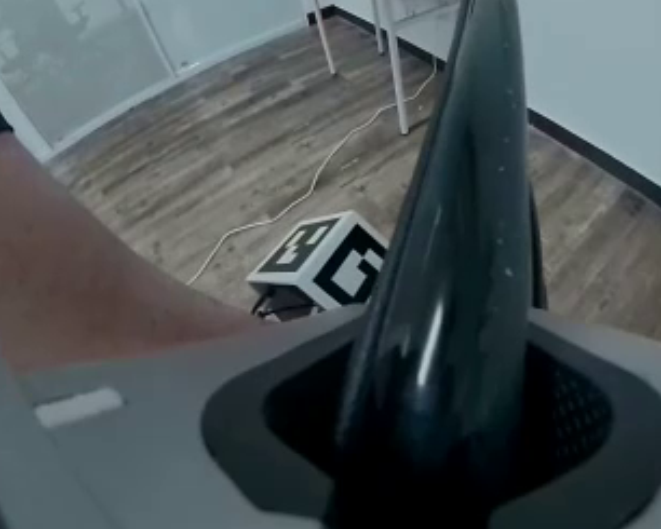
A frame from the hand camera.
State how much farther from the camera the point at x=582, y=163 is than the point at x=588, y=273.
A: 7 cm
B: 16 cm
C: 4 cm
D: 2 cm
B
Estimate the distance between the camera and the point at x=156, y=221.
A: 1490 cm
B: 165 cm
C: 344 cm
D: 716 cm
B
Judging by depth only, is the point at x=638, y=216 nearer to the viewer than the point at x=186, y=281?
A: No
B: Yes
B
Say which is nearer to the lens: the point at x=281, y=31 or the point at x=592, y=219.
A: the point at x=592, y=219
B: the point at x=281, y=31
A
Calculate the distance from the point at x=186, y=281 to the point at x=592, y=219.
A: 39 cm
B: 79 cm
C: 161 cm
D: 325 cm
C
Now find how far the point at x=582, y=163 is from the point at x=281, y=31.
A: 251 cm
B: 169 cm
A
